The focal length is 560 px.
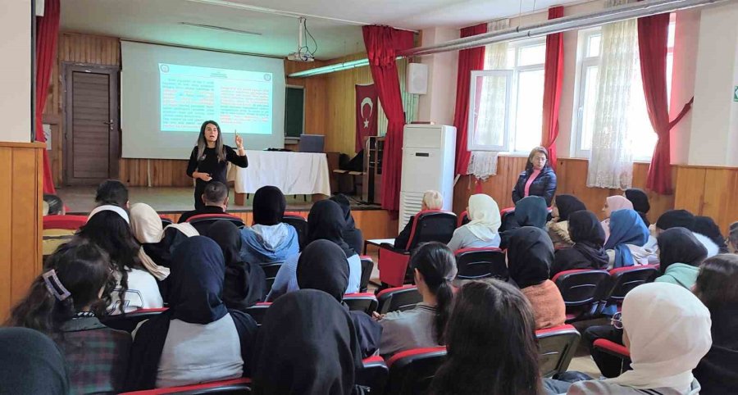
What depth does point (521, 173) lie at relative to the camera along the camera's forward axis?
21.9 feet

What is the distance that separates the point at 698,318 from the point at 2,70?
12.0 ft

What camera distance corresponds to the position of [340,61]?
1103cm

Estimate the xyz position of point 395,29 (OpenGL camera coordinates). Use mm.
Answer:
(376, 2376, -7848)

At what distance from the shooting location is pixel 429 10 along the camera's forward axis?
6750mm

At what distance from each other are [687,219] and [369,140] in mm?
5295

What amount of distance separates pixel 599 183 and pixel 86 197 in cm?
658

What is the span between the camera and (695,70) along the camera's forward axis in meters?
5.22

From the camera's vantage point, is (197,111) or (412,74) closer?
(412,74)

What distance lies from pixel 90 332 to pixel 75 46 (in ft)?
30.2

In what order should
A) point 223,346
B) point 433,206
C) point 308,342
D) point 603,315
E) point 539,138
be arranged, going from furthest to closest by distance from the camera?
point 539,138 → point 433,206 → point 603,315 → point 223,346 → point 308,342

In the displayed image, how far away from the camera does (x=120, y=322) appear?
2186 millimetres

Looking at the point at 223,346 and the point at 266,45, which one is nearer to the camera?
the point at 223,346

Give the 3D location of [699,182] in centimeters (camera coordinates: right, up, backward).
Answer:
(302, 14, -509)

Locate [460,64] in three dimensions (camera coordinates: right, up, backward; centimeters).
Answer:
(127, 184, -770)

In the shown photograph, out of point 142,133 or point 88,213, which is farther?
point 142,133

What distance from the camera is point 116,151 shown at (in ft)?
32.4

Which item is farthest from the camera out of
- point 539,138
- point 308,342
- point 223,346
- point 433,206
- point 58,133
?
point 58,133

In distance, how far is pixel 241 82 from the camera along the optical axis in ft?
33.7

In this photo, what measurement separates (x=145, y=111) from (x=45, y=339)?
30.9 feet

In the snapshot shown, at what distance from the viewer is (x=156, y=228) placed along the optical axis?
9.74ft

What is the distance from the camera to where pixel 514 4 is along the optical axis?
635cm

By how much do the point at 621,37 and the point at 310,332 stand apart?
216 inches
